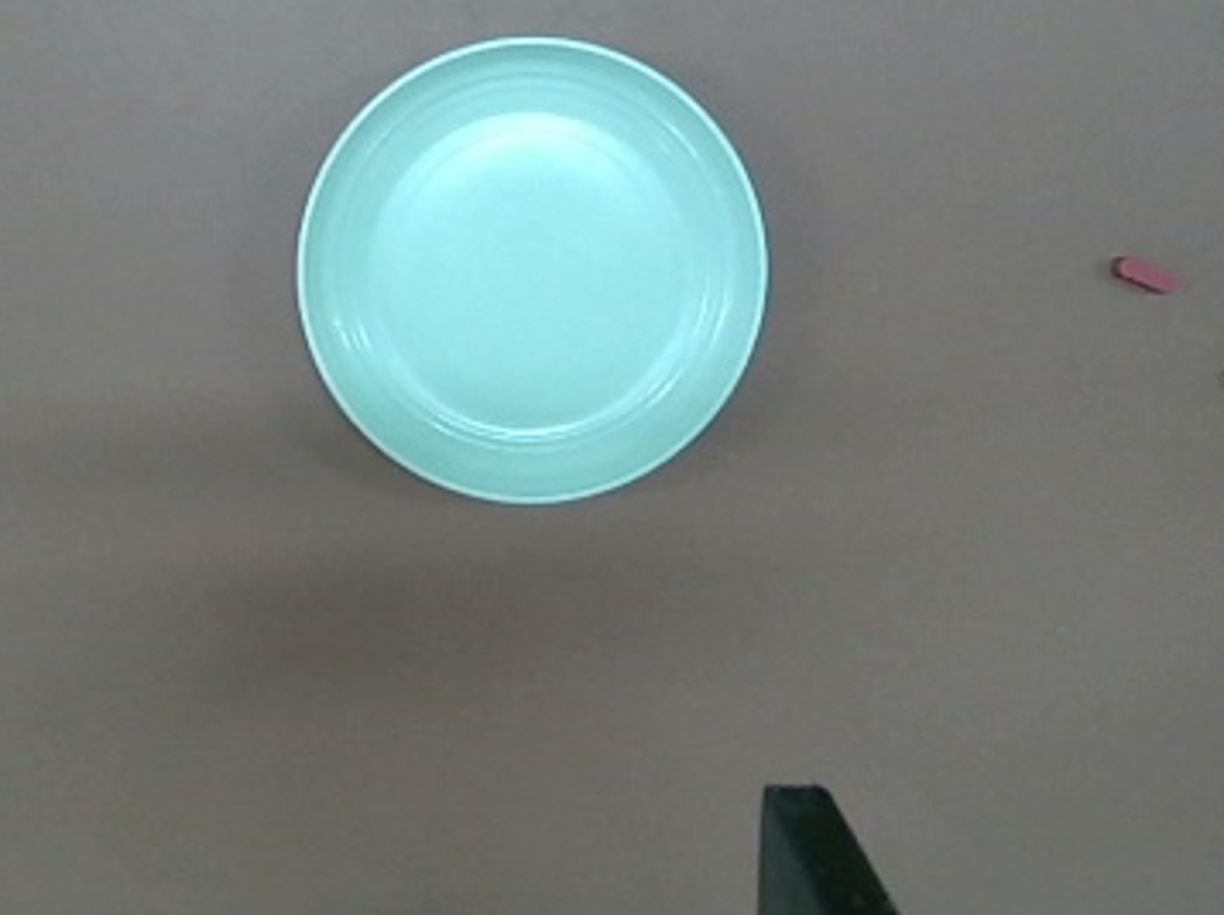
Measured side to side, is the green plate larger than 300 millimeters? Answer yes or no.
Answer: No.
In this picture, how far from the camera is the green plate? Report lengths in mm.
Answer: 578 millimeters.
